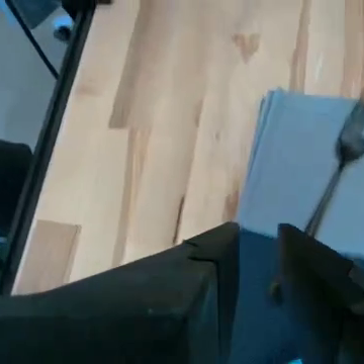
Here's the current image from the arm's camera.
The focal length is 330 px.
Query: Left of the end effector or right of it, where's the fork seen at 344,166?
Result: right
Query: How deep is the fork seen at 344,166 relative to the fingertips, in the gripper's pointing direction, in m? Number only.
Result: 0.143
